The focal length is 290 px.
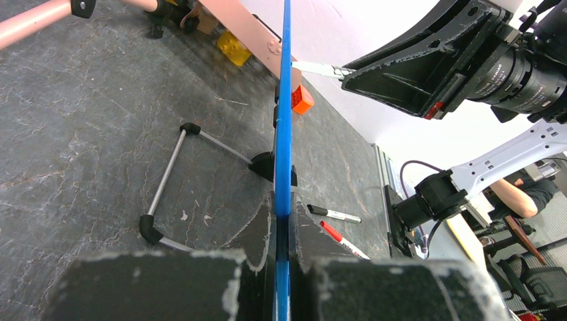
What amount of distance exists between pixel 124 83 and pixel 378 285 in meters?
0.353

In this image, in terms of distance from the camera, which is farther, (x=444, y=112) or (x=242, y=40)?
(x=242, y=40)

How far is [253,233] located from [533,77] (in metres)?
0.305

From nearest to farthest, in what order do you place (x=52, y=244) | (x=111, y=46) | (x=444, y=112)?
(x=52, y=244) < (x=444, y=112) < (x=111, y=46)

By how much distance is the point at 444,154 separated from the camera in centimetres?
90.2

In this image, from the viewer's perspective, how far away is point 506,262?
9.047 feet

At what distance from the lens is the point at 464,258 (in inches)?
34.63

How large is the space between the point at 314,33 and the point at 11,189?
0.717 metres

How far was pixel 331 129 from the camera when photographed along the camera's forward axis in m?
0.699

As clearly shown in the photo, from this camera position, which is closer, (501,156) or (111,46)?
(111,46)

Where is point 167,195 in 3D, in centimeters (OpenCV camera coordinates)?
(-11.3, 3.2, 27.1)

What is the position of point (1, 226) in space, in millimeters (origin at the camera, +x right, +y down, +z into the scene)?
(-176, 39, 176)

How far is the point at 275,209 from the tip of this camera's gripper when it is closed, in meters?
0.034

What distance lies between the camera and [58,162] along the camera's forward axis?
219mm

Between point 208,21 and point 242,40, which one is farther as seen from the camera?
point 208,21

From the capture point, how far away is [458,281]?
0.104ft

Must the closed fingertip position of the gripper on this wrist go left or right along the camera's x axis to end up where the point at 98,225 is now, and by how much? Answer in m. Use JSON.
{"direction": "left", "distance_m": 0.140}

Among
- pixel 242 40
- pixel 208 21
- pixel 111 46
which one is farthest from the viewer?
pixel 208 21

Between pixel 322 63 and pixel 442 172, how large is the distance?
426 millimetres

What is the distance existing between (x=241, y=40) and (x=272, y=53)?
0.150 feet

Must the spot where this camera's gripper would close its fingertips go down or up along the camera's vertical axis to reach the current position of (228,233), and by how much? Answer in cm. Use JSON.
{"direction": "down", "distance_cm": 5.5}

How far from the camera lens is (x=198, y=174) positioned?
31.3 cm

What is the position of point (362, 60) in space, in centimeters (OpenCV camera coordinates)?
(6.8, -9.3, 26.4)

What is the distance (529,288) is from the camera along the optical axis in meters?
2.445

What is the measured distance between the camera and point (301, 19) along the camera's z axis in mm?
747

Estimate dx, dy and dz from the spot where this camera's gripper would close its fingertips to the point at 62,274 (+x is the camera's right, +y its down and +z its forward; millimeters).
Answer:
(-142, 54, 34)

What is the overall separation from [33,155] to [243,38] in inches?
10.96
